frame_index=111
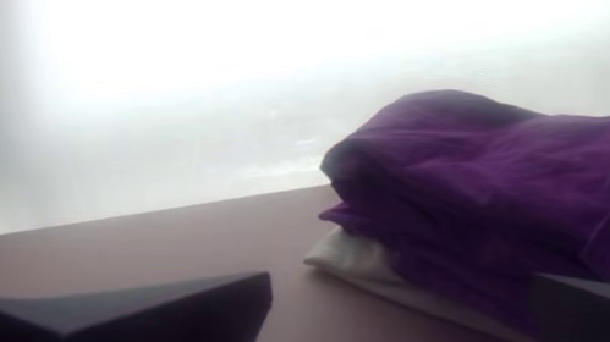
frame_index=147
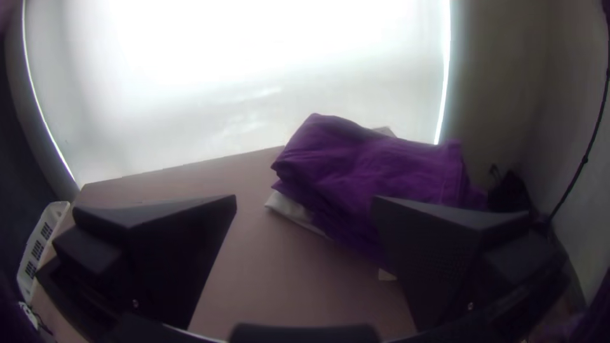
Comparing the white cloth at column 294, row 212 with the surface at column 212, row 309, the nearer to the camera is the surface at column 212, row 309.
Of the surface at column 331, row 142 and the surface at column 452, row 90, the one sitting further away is the surface at column 452, row 90.
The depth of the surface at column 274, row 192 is 40.4 centimeters.
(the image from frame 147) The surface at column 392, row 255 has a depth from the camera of 8.2 centimeters.
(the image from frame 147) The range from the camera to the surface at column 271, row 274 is 28.4 centimeters.
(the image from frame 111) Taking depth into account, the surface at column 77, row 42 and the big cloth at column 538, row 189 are 83.2 centimeters apart.
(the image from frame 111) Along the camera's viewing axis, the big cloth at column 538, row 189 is 19.4 centimeters out.
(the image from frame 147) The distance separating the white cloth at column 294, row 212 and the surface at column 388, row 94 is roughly 51.4 centimeters.
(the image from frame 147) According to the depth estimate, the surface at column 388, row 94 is 67.1 centimeters from the camera.
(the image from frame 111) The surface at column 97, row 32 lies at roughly 71.2 centimeters from the camera.
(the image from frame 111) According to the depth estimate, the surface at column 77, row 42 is 72.3 centimeters from the camera.
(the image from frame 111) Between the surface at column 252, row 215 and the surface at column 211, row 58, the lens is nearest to the surface at column 252, row 215.
